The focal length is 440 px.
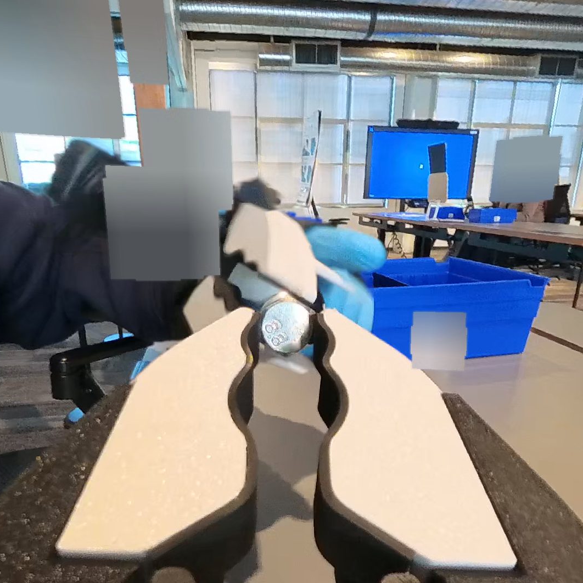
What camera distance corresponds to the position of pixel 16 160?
3.899 m

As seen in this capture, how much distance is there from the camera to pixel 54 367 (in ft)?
1.326

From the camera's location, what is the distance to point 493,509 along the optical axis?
68 mm

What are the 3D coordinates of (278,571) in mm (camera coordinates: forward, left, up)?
(233, 7, -162)

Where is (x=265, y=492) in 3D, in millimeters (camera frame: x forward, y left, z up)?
(304, 18, -148)

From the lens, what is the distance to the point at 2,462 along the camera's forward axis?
1.444 ft

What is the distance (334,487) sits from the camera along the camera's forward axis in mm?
70

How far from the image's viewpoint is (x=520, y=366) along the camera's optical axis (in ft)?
1.809

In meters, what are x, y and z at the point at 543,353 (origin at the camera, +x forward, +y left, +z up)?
(0.599, -0.343, -0.091)

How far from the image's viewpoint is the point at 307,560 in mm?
241

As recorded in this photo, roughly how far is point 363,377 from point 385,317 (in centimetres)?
42.4

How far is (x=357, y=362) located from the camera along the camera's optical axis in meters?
0.103

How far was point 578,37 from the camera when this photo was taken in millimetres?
5411
